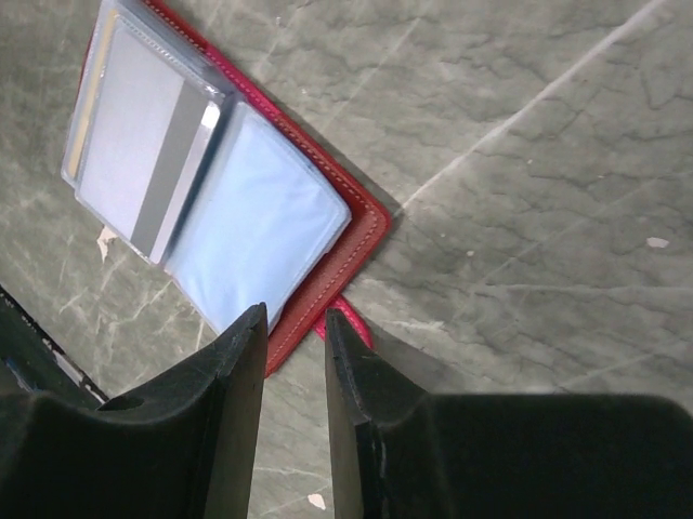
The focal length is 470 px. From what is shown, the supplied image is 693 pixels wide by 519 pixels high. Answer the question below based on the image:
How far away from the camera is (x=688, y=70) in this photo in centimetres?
11.4

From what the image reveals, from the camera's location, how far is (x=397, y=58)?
145 mm

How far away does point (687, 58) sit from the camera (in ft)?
0.372

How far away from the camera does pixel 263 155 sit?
170 millimetres

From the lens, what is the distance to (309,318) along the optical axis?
0.185 metres

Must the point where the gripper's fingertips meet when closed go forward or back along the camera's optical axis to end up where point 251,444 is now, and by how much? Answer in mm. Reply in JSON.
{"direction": "back", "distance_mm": 34}

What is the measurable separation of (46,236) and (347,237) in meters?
0.228

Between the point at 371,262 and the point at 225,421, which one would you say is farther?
the point at 371,262

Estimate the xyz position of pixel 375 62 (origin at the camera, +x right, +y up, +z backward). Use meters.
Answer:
(0.009, 0.063, -0.149)

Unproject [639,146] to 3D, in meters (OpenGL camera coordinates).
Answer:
(0.073, 0.028, -0.123)

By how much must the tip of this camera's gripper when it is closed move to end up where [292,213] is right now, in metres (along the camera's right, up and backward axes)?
(-0.003, 0.035, -0.020)

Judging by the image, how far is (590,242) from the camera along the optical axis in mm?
135

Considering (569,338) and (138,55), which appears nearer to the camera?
(569,338)

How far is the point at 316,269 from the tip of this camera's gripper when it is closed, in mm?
31

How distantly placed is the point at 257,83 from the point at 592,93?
111 mm

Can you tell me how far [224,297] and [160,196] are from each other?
5.1 cm

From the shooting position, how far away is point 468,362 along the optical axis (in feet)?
0.537

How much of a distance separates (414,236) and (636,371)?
7.4cm

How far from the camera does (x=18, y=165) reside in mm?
279

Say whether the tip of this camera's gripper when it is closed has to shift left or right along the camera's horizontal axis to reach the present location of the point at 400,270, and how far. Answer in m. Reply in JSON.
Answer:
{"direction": "right", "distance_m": 0.035}

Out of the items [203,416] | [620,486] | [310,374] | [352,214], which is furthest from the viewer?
[310,374]

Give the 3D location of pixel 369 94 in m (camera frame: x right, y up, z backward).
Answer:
(0.007, 0.054, -0.153)

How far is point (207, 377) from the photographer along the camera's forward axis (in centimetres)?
8.6

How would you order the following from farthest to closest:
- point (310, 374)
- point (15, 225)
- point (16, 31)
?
point (15, 225), point (16, 31), point (310, 374)

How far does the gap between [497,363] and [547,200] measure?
5.6cm

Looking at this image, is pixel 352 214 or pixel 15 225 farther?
pixel 15 225

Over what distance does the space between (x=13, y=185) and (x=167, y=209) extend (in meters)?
0.171
